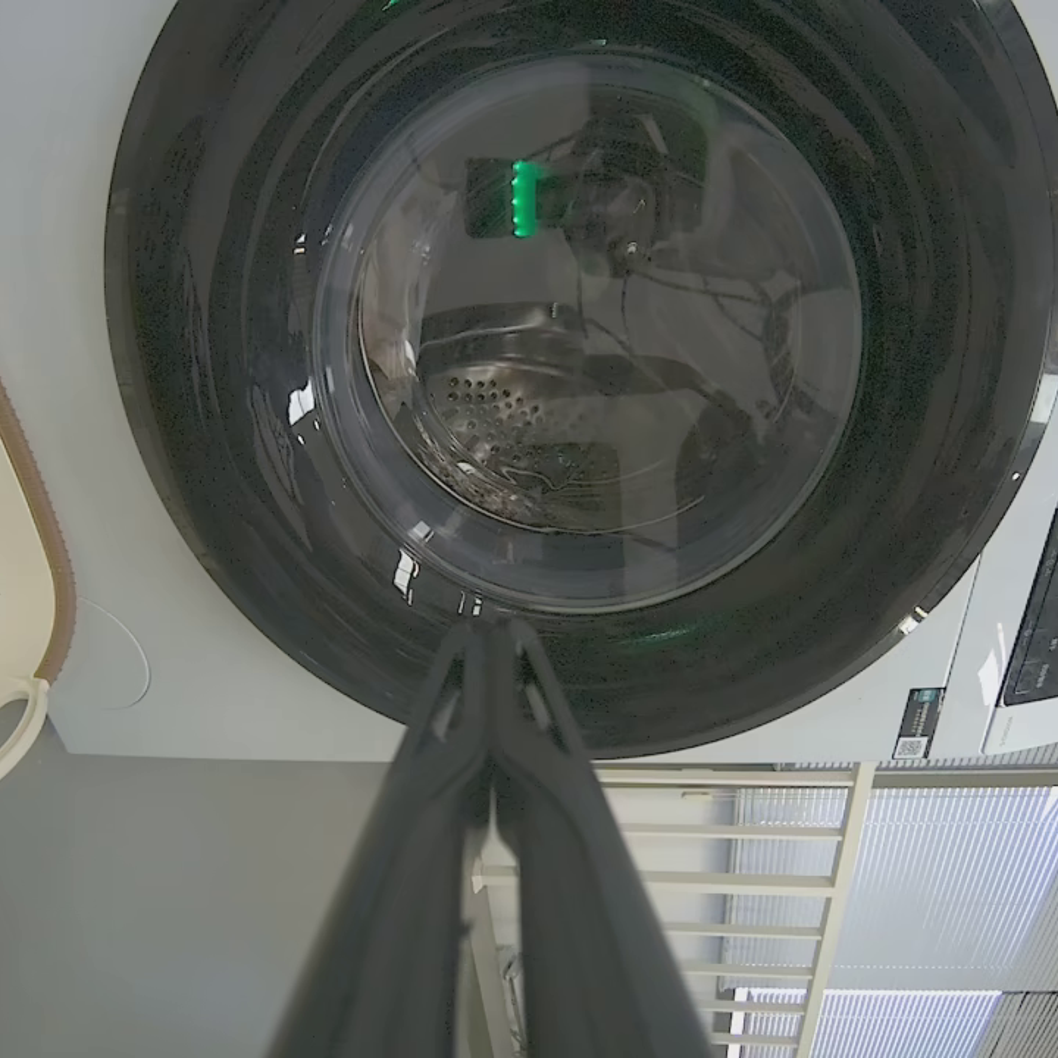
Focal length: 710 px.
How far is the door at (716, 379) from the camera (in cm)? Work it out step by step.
Real span ≈ 43.8 cm
Edge pixels: (118, 379), (1039, 379)
Apparent span = 1039 - 118 = 921 px
Distance = focal length × real span / apparent span = 710 × 43.8 / 921 = 33.8 cm
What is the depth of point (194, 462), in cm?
37.6
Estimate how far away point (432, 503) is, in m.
0.450
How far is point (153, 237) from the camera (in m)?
0.331
